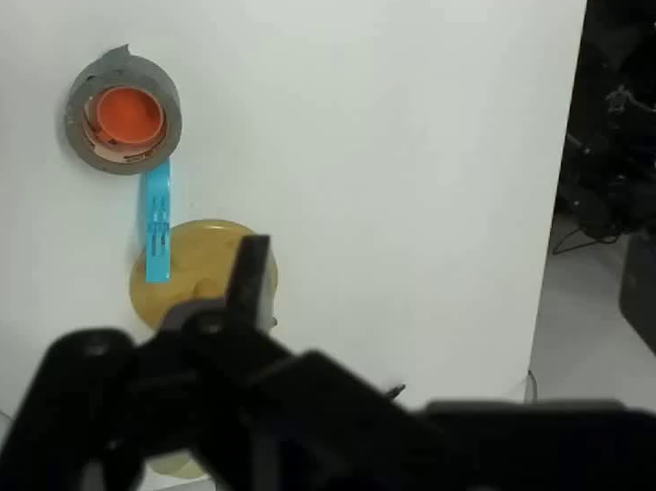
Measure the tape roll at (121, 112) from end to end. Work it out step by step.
Real size ≈ 11.0 cm
Edge pixels: (94, 166), (155, 63)
Size in pixels = √((155 - 94)² + (166 - 63)²) = 120 px
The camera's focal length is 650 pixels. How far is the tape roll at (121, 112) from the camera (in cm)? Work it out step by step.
Distance = focal length · real size / size in pixels = 650 · 11.0 / 120 = 59.6 cm
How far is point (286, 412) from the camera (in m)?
0.09
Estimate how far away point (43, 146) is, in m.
0.63
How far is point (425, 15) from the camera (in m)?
0.66
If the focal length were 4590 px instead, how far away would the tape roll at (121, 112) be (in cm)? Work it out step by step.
Distance = focal length · real size / size in pixels = 4590 · 11.0 / 120 = 420.8 cm
